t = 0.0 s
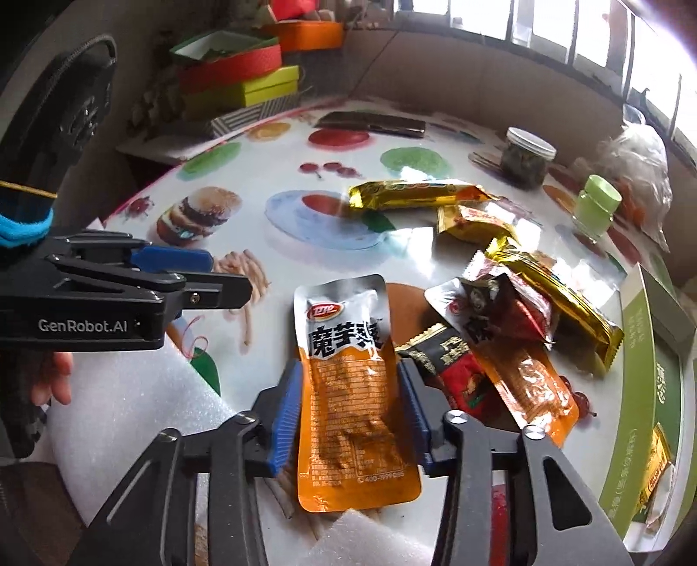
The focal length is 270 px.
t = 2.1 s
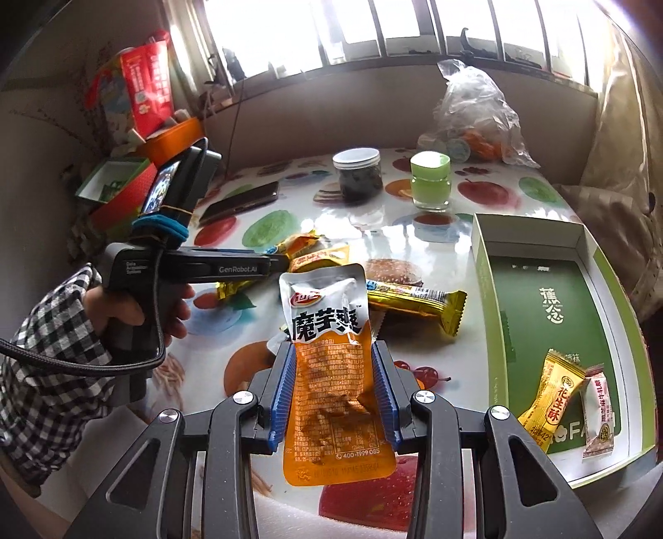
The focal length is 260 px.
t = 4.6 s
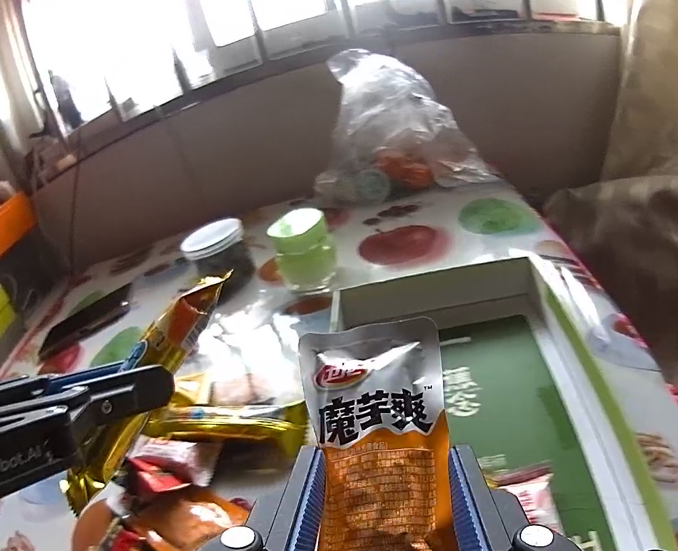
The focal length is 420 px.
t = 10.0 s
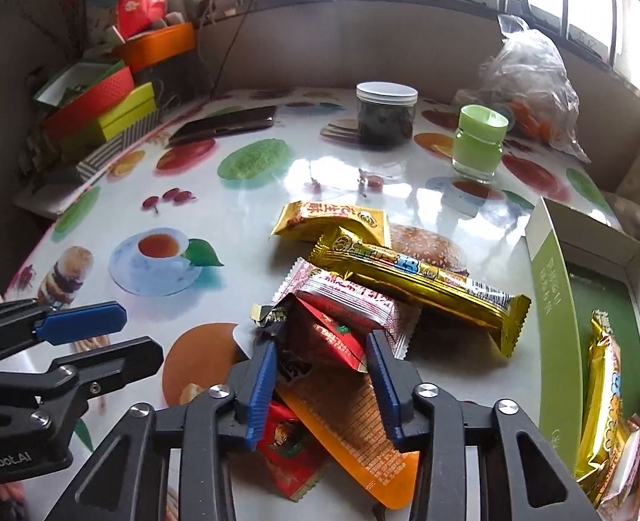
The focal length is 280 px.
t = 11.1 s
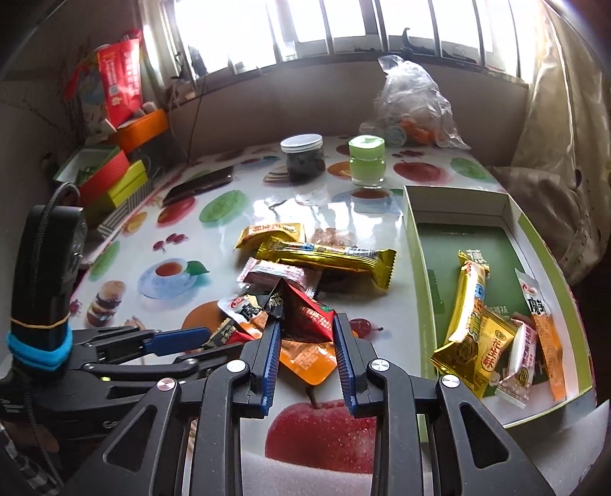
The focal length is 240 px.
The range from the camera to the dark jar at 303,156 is 0.347 m.
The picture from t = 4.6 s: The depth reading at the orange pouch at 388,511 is 0.102 m.
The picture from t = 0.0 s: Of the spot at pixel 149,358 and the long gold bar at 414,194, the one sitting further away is the long gold bar at 414,194.
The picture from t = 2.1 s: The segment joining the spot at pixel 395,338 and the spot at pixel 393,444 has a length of 0.127 m.
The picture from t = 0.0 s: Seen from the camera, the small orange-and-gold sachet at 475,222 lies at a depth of 0.174 m.
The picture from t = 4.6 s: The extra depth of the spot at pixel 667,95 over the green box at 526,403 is 0.236 m.
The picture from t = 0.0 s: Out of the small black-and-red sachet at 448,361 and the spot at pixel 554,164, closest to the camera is the small black-and-red sachet at 448,361.
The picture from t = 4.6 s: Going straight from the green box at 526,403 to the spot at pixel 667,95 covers 0.583 m.
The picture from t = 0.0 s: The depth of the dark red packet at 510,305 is 0.120 m.
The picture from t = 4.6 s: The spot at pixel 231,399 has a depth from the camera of 0.294 m.
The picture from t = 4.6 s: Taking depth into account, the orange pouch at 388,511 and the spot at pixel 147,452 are 0.206 m apart.
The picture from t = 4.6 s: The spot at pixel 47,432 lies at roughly 0.095 m from the camera.
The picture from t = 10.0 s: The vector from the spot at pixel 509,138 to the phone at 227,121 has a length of 0.415 m.
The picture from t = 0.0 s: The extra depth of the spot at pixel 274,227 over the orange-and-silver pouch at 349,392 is 0.083 m.
